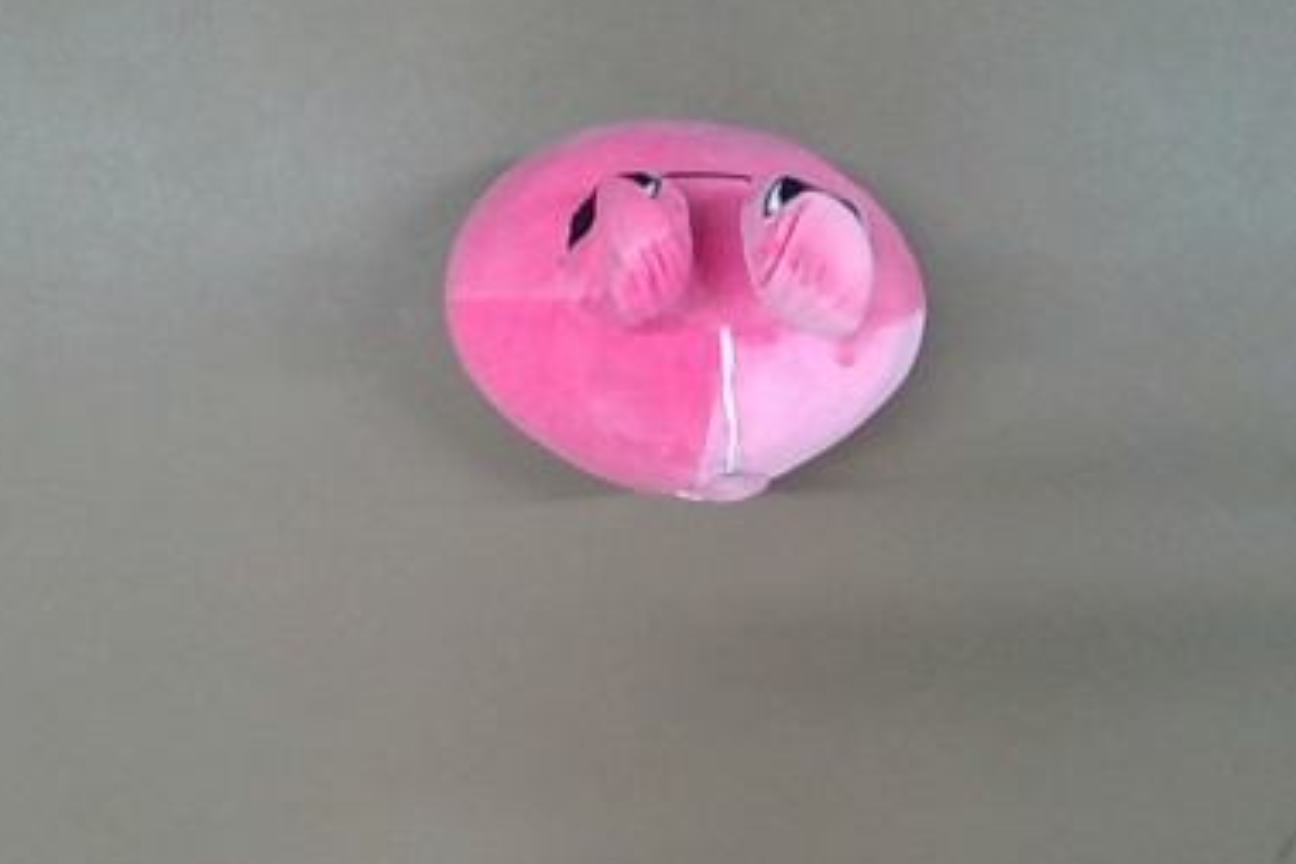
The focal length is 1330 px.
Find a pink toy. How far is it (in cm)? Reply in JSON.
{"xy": [687, 303], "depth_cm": 46.8}
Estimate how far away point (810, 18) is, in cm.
59.2
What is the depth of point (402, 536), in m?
0.638
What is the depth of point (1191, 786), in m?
0.640
